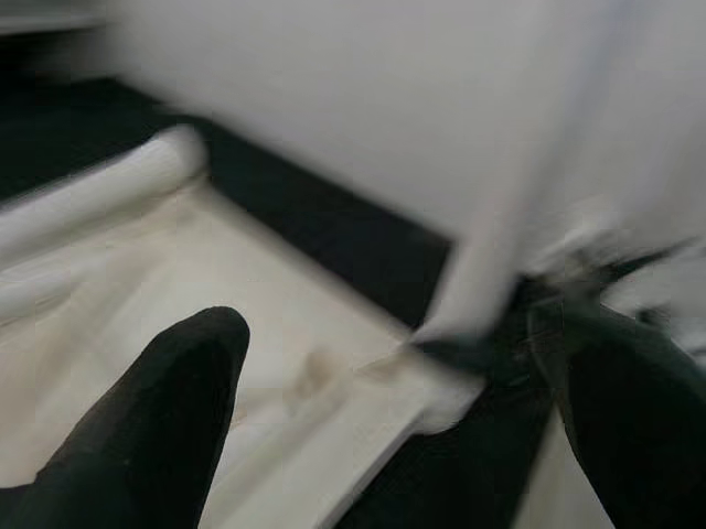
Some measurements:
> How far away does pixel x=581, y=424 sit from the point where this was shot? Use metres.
approximately 0.082 metres
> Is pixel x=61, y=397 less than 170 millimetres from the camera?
no
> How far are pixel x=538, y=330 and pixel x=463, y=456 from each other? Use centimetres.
approximately 25.6 centimetres
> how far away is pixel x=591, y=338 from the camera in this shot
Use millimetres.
approximately 80 millimetres
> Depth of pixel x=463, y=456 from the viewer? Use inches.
approximately 12.6 inches
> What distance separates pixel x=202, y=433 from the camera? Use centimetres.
approximately 7.7 centimetres
